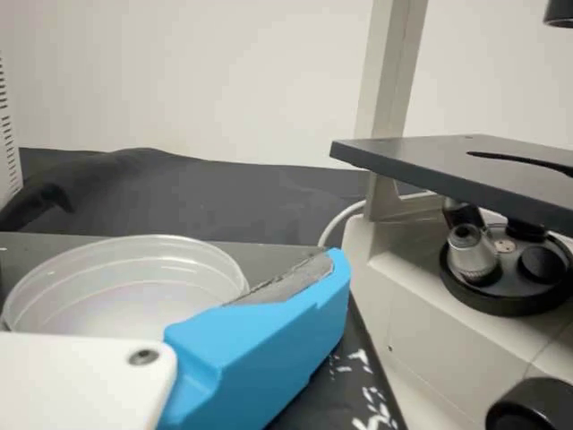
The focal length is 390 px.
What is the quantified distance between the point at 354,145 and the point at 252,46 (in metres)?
0.66

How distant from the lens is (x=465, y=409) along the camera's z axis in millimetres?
259

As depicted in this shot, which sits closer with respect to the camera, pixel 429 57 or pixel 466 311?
pixel 466 311

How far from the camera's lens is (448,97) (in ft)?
2.76

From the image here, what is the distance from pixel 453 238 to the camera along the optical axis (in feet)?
0.79

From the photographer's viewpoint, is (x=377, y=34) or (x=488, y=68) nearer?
(x=377, y=34)

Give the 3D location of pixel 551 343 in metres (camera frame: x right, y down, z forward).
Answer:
(0.156, 0.074, 0.230)

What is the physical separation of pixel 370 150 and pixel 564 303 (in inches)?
6.38

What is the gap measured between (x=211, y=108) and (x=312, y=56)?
255 mm

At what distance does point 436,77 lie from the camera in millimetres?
825

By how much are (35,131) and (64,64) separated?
189 millimetres

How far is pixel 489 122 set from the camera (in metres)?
0.85

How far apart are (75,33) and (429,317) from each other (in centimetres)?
92.7

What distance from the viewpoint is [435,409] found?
278 mm

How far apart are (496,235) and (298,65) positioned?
26.68 inches

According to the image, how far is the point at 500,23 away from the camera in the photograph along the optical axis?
29.79 inches

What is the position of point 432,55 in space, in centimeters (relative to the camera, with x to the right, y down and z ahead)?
(30.7, -32.9, 80.6)

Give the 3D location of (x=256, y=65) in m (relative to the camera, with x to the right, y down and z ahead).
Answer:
(-0.058, -0.330, 0.861)

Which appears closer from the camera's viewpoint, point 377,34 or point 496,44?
point 377,34

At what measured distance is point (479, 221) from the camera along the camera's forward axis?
0.901 feet

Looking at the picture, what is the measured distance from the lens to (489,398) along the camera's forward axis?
24.3 cm
